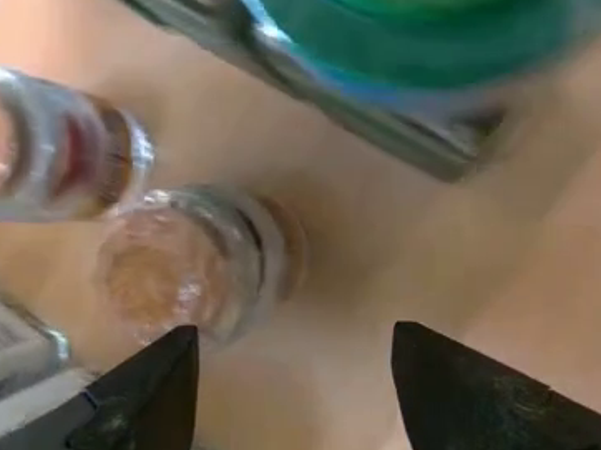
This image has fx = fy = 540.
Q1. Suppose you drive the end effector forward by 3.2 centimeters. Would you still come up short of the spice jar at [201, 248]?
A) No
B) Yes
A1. A

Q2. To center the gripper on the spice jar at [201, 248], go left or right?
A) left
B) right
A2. A

